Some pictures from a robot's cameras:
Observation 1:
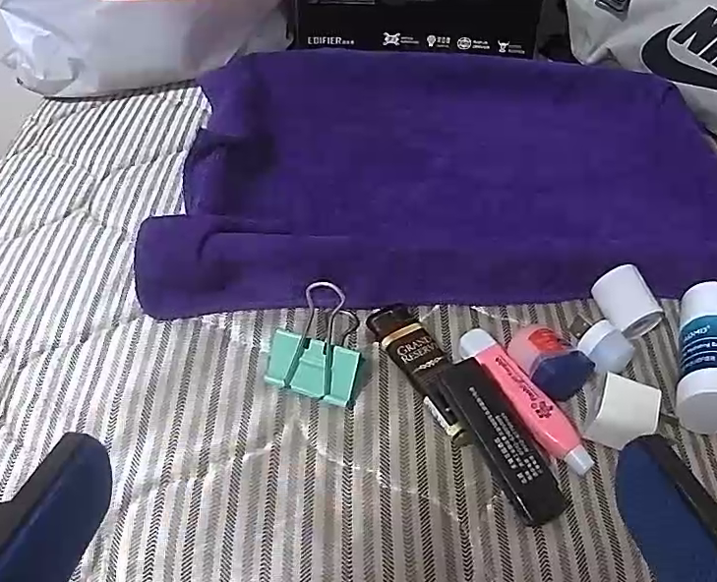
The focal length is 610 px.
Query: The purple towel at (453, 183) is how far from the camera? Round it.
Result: 38 cm
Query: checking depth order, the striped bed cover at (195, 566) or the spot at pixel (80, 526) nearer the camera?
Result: the spot at pixel (80, 526)
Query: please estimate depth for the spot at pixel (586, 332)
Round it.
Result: 29 cm
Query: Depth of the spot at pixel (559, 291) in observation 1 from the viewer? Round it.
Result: 31 cm
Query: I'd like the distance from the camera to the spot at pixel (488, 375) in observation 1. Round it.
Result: 27 cm
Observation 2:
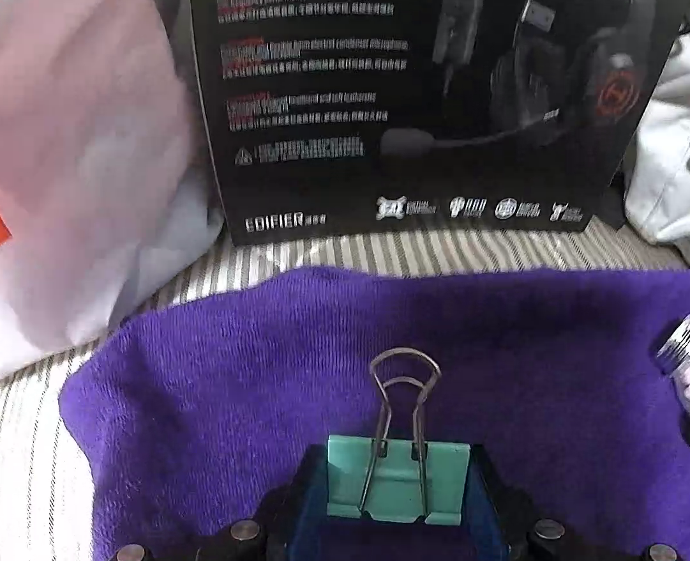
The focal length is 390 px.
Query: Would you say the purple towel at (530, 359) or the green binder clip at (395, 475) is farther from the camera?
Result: the purple towel
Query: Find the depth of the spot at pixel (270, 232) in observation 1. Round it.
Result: 31 cm
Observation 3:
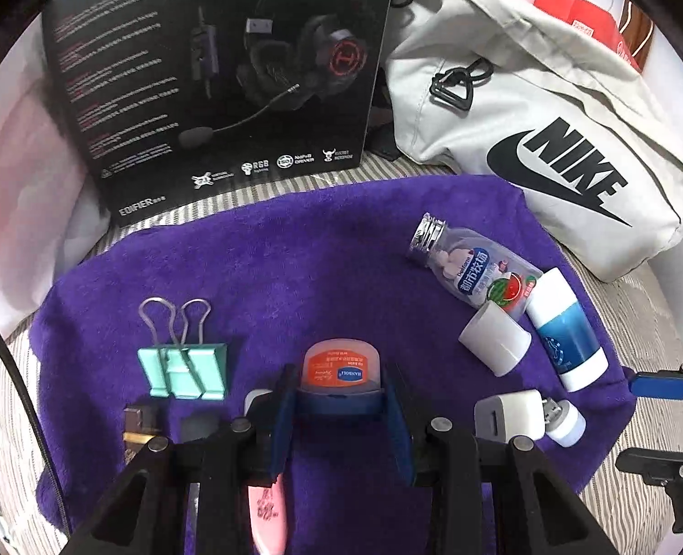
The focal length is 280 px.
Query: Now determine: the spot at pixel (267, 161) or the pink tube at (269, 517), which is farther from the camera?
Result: the spot at pixel (267, 161)
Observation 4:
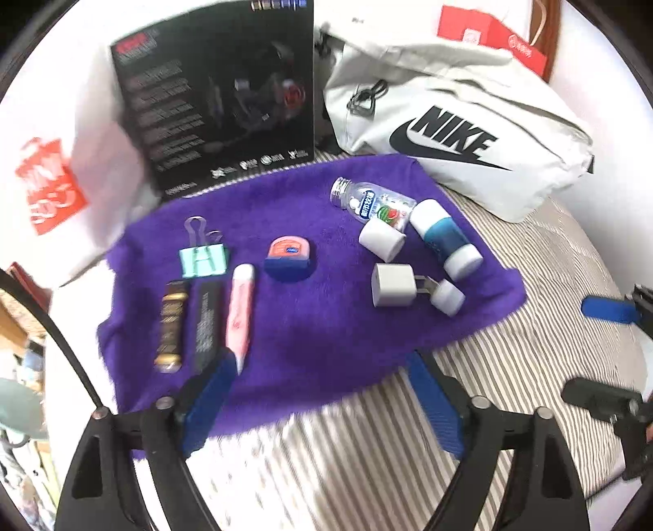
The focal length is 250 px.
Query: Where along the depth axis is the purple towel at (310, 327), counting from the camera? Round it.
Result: 19 cm
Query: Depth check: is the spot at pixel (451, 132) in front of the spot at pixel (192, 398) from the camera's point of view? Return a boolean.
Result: false
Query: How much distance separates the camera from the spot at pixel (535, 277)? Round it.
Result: 22 cm
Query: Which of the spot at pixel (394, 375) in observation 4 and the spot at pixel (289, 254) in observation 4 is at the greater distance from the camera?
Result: the spot at pixel (289, 254) in observation 4
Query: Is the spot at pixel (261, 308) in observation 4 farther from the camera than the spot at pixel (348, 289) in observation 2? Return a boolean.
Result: true
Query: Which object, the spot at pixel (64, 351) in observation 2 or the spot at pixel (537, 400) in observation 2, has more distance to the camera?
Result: the spot at pixel (64, 351) in observation 2
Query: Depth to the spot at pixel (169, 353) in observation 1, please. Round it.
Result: 29 cm
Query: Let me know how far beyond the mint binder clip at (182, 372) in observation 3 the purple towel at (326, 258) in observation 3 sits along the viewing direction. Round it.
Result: 6 cm
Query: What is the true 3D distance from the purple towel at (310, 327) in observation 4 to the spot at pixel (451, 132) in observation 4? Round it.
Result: 25 cm
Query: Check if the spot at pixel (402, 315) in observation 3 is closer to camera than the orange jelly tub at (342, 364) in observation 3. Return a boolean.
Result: false
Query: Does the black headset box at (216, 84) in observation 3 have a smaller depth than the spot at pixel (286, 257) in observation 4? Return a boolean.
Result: true
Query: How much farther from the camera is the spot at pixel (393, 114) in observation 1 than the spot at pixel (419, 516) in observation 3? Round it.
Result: 33 cm
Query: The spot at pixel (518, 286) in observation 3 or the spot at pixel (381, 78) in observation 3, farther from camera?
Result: the spot at pixel (381, 78) in observation 3
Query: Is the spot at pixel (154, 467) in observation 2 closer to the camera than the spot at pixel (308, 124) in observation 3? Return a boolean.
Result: true
